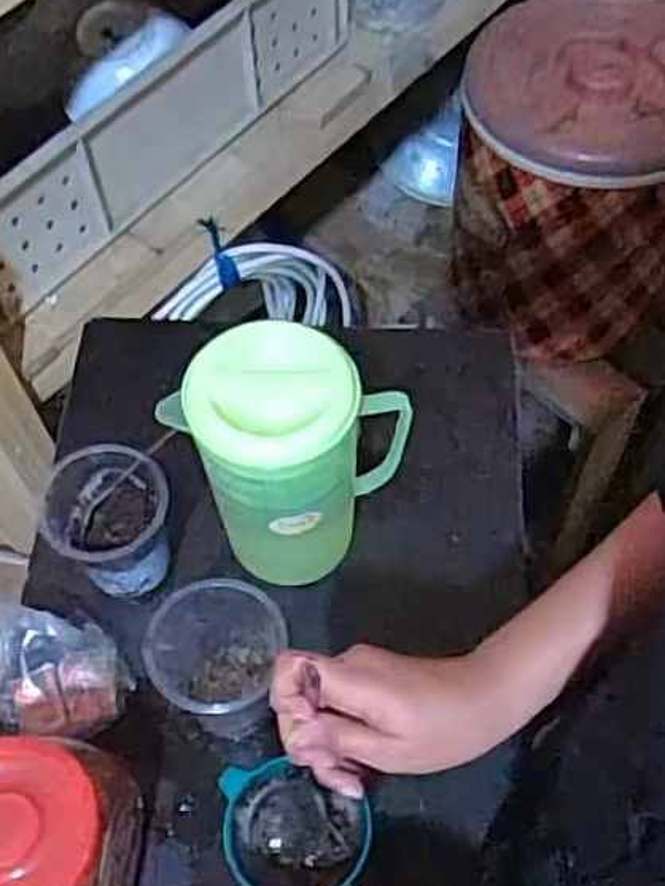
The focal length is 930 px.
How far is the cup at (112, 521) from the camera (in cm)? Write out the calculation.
Opposite edges: (113, 443), (114, 598)
Physical span ≈ 11.3 cm
Span in pixels = √((114 − 113)² + (598 − 443)²) = 155 px
Distance from the camera = focal length × physical span ÷ span in pixels = 930 × 11.3 ÷ 155 = 67.8 cm
